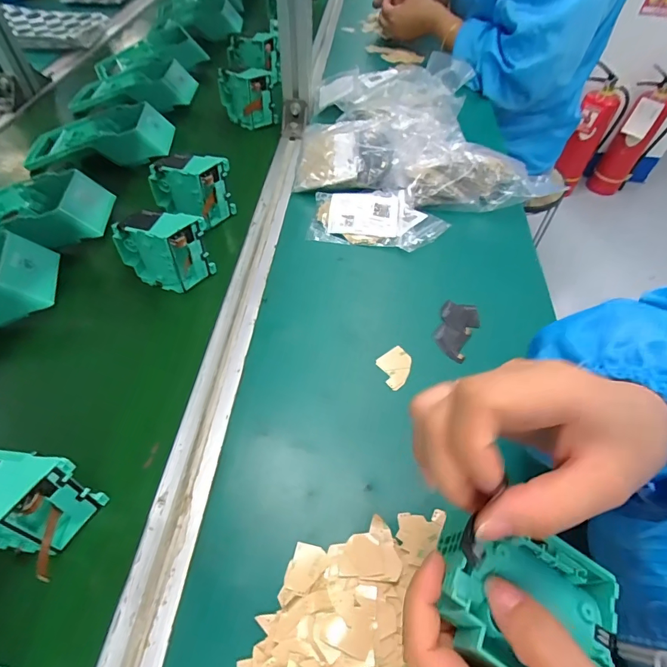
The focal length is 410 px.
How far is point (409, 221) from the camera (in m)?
0.483
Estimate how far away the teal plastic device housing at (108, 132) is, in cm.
56.3
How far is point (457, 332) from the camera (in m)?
0.409
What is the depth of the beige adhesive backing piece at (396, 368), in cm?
37.8
